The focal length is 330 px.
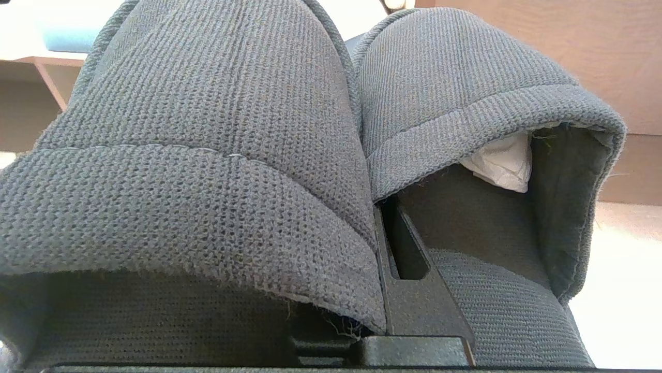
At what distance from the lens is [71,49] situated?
0.736m
